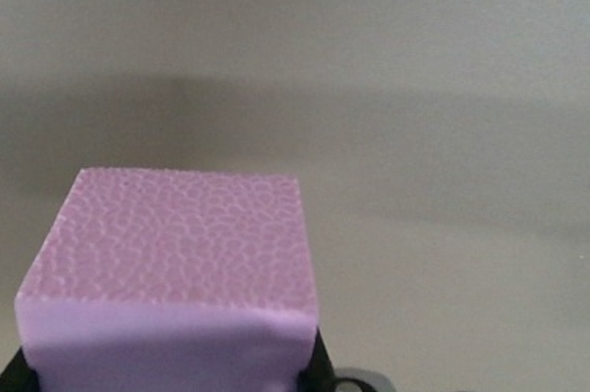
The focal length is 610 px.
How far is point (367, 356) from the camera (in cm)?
32.8
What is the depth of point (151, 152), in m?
0.291
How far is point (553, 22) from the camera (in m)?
0.244
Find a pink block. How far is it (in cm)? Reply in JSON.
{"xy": [168, 319], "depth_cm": 11.9}
